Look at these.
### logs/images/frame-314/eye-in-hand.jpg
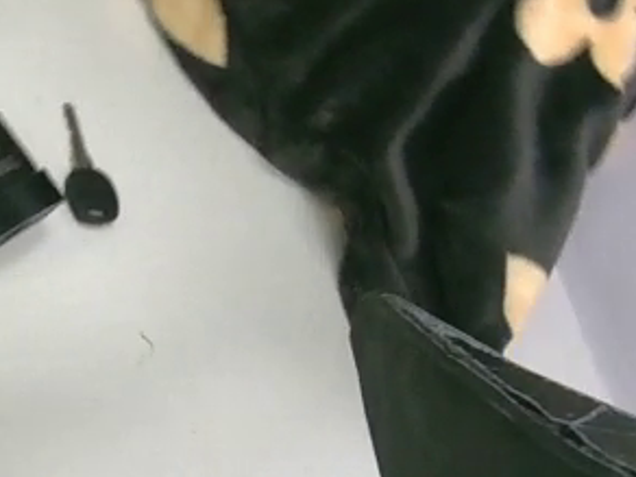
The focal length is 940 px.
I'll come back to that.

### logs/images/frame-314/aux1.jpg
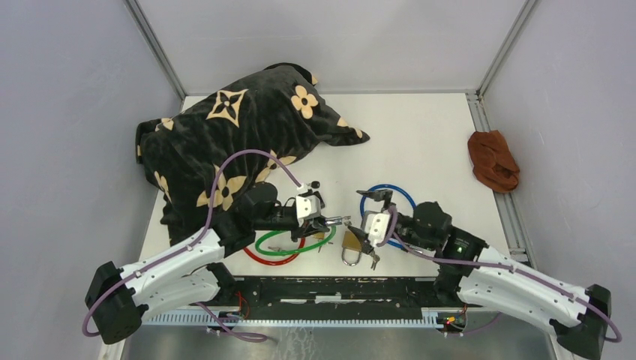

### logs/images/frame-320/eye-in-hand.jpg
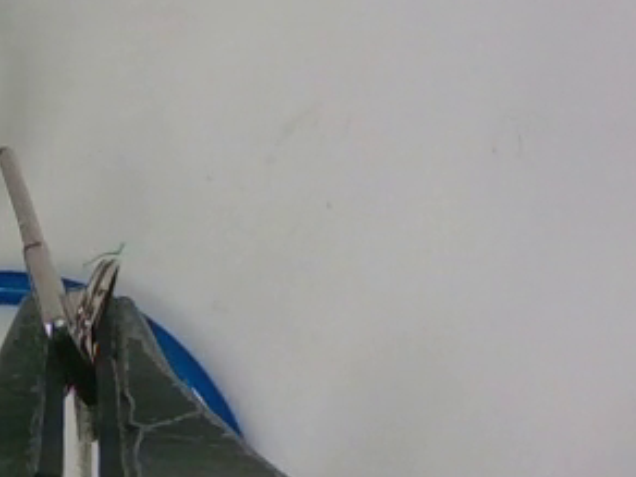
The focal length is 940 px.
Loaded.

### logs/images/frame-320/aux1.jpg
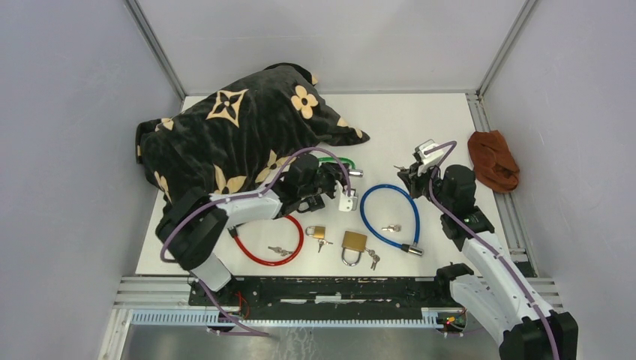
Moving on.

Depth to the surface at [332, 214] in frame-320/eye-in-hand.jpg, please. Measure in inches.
It's about 13.9 in away.
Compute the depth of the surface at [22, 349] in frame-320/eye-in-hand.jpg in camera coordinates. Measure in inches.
4.4 in from the camera.
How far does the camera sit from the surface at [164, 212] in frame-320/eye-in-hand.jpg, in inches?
Close to 13.3 in.
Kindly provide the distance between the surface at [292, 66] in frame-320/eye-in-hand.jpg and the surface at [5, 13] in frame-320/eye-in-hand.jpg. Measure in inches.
It's about 4.5 in.
